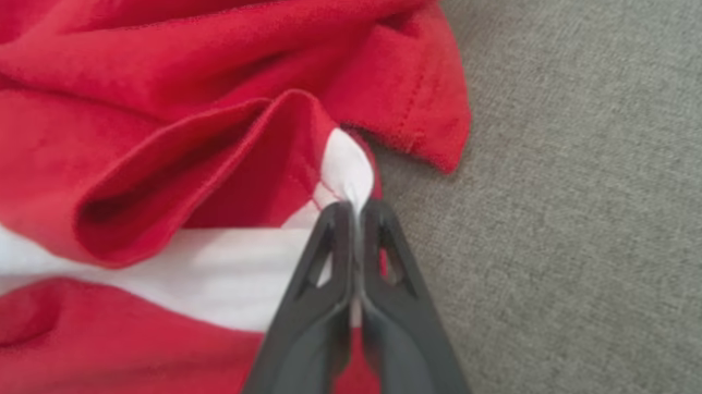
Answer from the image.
> Tell me the distance between the surface at x=342, y=123 and the surface at x=33, y=345. Report lengths in mm.
Straight-line distance, the surface at x=342, y=123 to the surface at x=33, y=345: 88 millimetres.
> How far away does the surface at x=454, y=156 sit from the point where this was shot (mm)?
The range from the camera to the surface at x=454, y=156 is 132 millimetres.
> What's the distance from my viewpoint to the surface at x=70, y=139 (mm)?
From the look of it, the surface at x=70, y=139 is 116 millimetres from the camera.
> Could you estimate how far the surface at x=451, y=63 is from the camera (mm)?
Relative to the camera, the surface at x=451, y=63 sits at a depth of 130 millimetres.
> Is the surface at x=342, y=123 at less than 200 millimetres from the camera? Yes or no?
yes
> What's the camera's distance to the surface at x=33, y=345 (mm)?
Measured from the camera, the surface at x=33, y=345 is 128 millimetres away.
